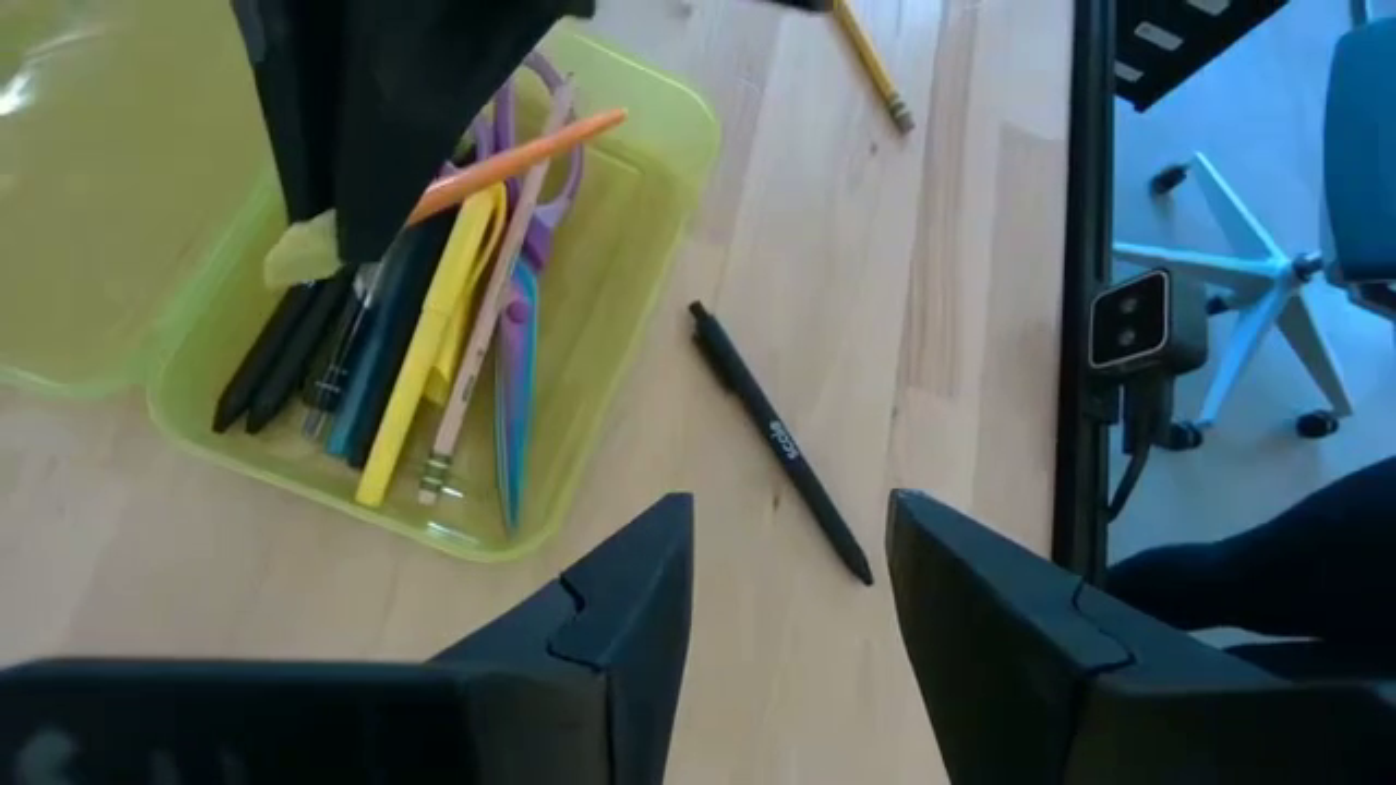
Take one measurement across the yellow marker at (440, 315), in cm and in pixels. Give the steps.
Physical size ≈ 12.8 cm
Endpoints: (365, 504), (491, 189)
Size in the image = sqrt((491 - 365)^2 + (504 - 189)^2) = 339 px
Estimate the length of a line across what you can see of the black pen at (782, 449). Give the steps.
Physical size ≈ 14.3 cm
Endpoints: (689, 307), (870, 582)
Size in the image = sqrt((870 - 689)^2 + (582 - 307)^2) = 329 px
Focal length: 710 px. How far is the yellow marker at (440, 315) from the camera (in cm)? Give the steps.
Depth = focal length * physical size / size in the image = 710 * 12.8 / 339 = 26.8 cm
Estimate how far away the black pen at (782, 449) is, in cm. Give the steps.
Depth = focal length * physical size / size in the image = 710 * 14.3 / 329 = 30.9 cm
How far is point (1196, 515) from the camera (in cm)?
144.1
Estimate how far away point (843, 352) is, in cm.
33.5
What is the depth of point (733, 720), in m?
0.28
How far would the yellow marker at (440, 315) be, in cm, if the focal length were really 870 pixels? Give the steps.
Depth = focal length * physical size / size in the image = 870 * 12.8 / 339 = 32.8 cm
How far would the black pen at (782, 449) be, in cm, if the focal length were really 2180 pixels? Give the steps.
Depth = focal length * physical size / size in the image = 2180 * 14.3 / 329 = 94.8 cm
